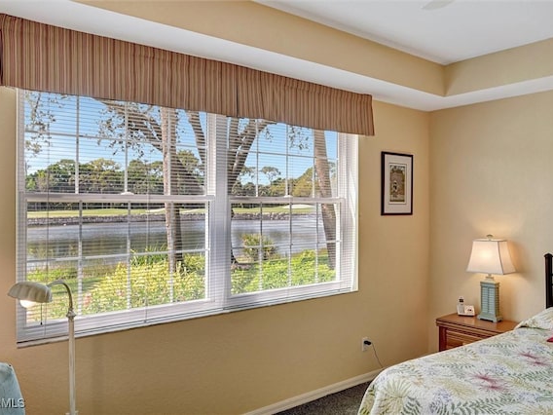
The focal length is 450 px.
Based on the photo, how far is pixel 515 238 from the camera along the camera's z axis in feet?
11.9

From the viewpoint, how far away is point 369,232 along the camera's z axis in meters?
3.71

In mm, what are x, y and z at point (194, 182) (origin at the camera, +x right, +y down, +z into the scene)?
(-512, -154, 2783)

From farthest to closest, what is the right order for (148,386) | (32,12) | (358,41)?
(358,41) → (148,386) → (32,12)

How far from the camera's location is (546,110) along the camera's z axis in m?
3.41

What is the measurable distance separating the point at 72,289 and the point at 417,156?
10.0 feet

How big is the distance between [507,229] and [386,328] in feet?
4.20

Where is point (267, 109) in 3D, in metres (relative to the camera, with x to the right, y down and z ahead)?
(-0.06, -0.65, 2.97)

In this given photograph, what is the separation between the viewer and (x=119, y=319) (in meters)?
2.50

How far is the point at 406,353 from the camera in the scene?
3985mm

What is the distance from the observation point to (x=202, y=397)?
8.97 ft

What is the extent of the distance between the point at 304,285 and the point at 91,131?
1828 mm

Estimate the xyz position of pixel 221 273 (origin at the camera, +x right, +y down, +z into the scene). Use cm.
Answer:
(-36, 42, 289)

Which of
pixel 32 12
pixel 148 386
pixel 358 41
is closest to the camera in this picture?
pixel 32 12

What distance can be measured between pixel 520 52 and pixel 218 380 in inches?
118

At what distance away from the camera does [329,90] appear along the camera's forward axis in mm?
3325

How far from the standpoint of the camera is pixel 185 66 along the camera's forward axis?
260 centimetres

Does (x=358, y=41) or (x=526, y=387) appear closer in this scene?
(x=526, y=387)

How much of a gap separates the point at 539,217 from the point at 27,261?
3.49m

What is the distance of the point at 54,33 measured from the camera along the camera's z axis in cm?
217

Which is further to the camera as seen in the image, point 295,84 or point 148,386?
point 295,84

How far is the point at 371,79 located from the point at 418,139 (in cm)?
120
